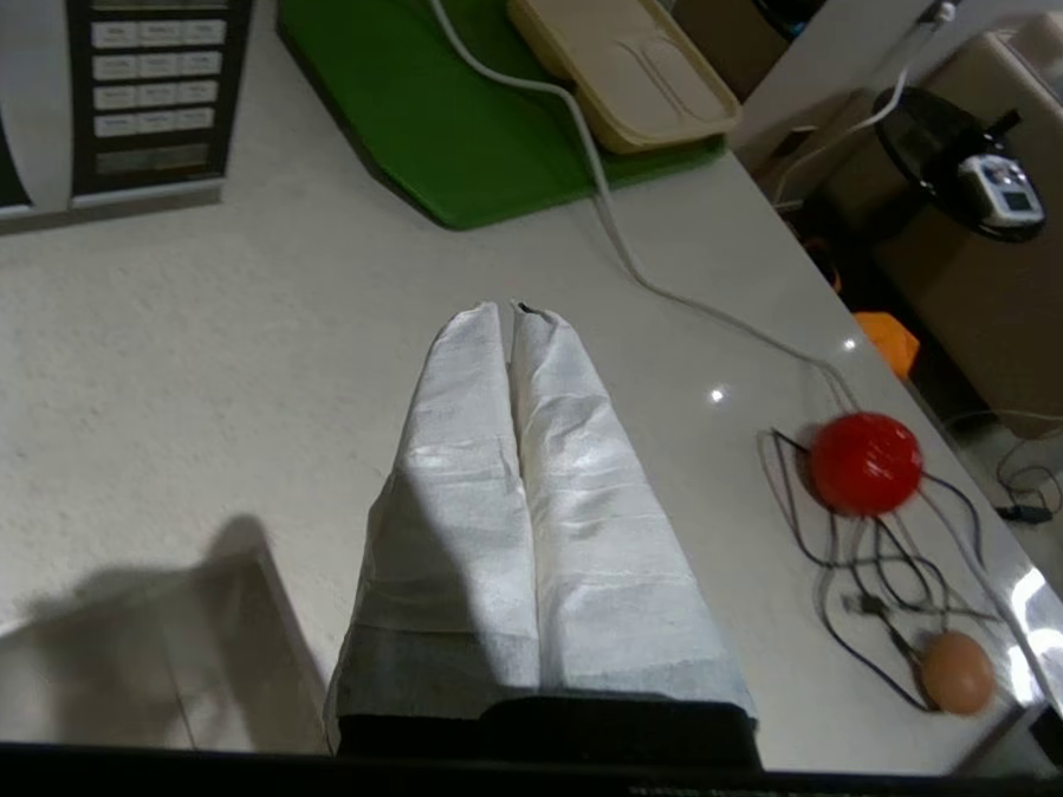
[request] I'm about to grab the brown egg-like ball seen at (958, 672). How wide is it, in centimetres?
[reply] Just about 5.1 cm.
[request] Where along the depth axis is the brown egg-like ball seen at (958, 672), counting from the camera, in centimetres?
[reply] About 51.4 cm from the camera.
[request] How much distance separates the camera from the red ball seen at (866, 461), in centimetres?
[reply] Roughly 54.3 cm.
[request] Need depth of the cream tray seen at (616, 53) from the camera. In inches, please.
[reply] 28.0 in.
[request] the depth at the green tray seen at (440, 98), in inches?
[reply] About 25.7 in.
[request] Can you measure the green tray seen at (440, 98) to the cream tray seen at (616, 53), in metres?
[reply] Around 0.187 m.
